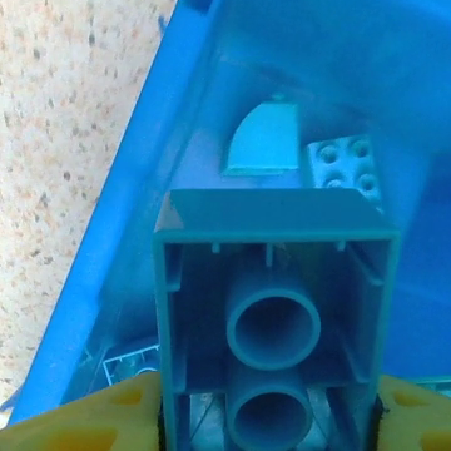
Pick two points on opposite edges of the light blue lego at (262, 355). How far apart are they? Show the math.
Physical size ≈ 3.1 cm
Edges: (163, 355), (380, 355)
Size in pixels = 380 − 163 = 217 px
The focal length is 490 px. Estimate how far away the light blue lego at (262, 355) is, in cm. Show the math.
Depth = focal length × physical size / size in pixels = 490 × 3.1 / 217 = 7.0 cm
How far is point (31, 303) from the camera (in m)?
0.230
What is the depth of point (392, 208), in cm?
25.5
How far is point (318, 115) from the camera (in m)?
0.243
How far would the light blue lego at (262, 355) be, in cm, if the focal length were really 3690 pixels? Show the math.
Depth = focal length × physical size / size in pixels = 3690 × 3.1 / 217 = 52.7 cm
